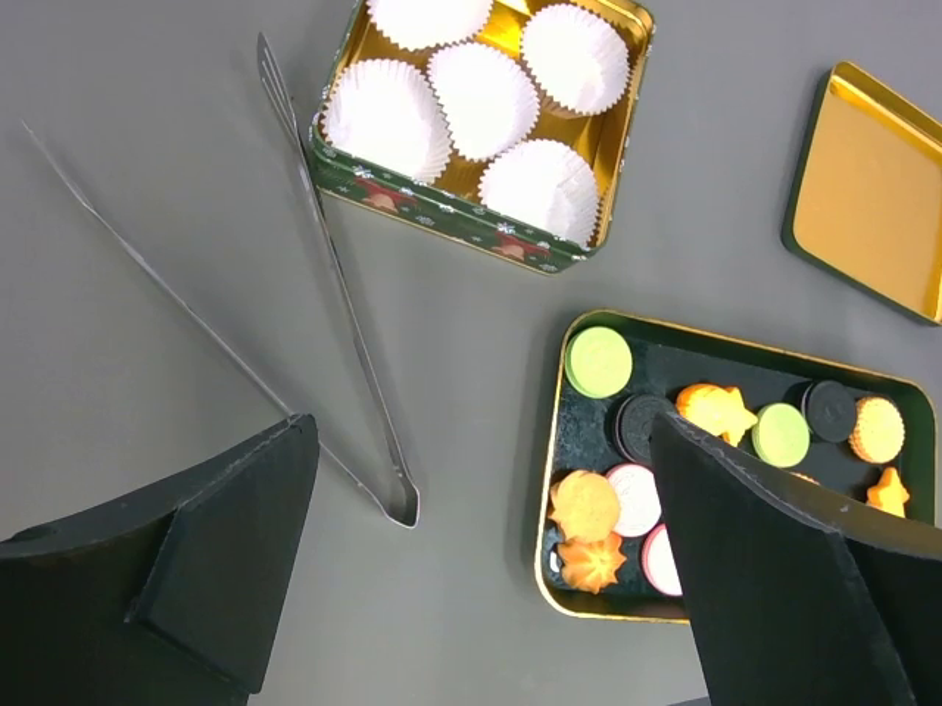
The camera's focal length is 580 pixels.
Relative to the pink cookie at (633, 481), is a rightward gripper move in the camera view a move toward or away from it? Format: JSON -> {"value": "toward"}
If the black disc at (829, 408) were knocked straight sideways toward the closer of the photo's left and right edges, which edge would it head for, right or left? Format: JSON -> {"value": "right"}
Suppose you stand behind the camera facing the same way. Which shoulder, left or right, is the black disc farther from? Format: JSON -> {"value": "left"}
